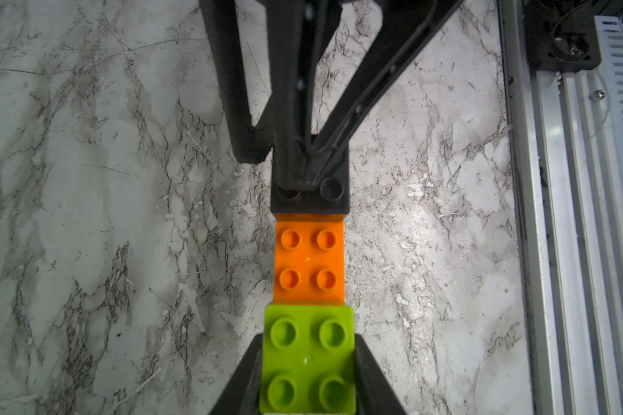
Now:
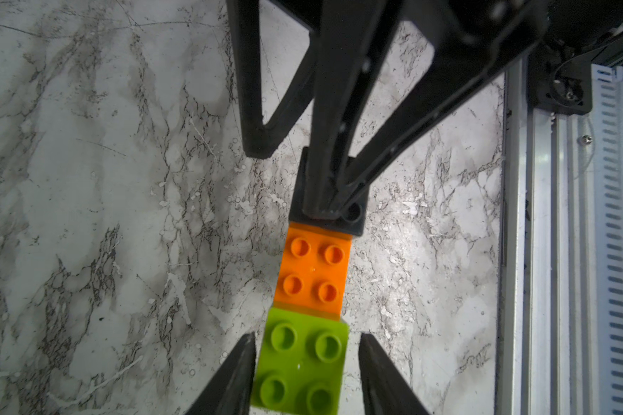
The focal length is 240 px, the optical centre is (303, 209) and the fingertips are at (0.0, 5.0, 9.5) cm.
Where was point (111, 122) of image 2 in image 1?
[113, 144]
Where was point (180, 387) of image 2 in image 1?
[200, 396]
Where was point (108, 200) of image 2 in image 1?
[117, 219]
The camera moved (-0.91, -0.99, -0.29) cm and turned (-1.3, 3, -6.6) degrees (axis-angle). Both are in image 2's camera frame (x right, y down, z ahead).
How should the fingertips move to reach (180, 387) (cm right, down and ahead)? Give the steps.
In image 1: (200, 396)
Lens distortion: small, but non-square pixels can throw off triangulation
Depth by eye ≈ 20.0 cm
Right of the camera ≈ -10.3 cm
Down from the camera ≈ 14.0 cm
From the fingertips = (right, down, depth) - fingertips = (-10.3, 14.0, 20.0) - (0.0, 5.0, 9.5) = (-10.3, 9.0, 10.5) cm
Would closing now pinch that exact spot? no
